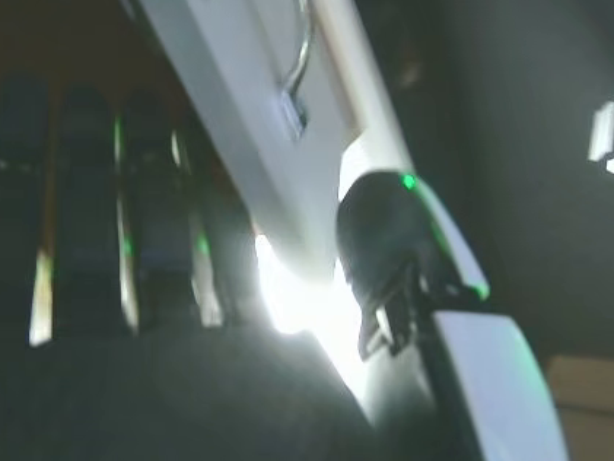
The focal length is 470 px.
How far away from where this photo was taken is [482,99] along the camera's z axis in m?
0.814

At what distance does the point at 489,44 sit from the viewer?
2.516 feet

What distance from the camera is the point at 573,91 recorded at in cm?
75.4

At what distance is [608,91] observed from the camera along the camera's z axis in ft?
2.411

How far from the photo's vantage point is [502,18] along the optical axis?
0.741 m

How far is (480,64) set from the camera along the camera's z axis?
0.787m

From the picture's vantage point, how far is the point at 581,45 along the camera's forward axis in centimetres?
72.0

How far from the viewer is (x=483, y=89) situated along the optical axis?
2.641ft

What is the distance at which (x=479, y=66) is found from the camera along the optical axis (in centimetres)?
78.8
